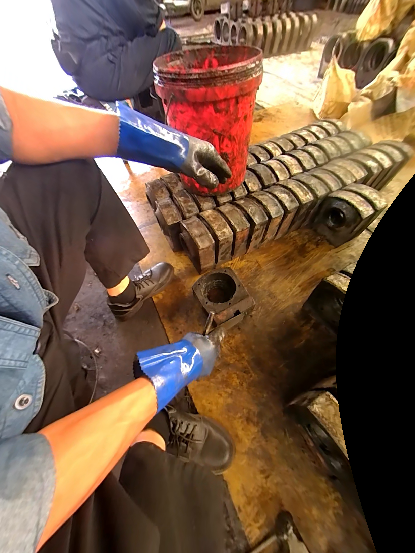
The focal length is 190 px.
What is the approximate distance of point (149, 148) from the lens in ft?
1.043

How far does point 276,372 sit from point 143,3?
1.601 meters

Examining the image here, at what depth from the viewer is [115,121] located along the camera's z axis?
0.309 m

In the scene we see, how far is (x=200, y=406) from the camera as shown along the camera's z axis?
541 millimetres

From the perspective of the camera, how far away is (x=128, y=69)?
1040 mm

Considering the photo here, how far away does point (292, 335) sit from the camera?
0.632 metres

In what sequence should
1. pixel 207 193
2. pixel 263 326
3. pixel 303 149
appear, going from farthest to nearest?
pixel 303 149, pixel 207 193, pixel 263 326

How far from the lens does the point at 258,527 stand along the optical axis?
0.423 meters

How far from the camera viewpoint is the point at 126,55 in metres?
0.995

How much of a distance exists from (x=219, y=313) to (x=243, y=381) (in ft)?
0.711

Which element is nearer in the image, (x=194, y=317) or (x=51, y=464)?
(x=51, y=464)

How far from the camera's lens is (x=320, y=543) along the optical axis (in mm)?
410

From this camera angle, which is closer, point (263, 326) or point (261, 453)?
point (261, 453)

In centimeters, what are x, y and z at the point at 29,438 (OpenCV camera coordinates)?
(-18.8, 17.1, 19.8)

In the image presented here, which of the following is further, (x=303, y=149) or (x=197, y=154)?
(x=303, y=149)

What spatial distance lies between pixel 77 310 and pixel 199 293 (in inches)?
19.12

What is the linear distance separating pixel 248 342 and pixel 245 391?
5.61 inches

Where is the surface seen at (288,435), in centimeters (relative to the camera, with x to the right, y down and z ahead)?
(21.7, 42.5, 49.9)

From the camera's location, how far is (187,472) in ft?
1.115

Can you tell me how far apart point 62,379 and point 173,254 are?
594 mm

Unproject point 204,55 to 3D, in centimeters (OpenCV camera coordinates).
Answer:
(-1.1, -73.4, 62.1)

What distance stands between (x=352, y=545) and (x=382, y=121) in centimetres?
194.5

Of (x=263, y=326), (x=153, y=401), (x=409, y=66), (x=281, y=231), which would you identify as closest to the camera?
(x=153, y=401)
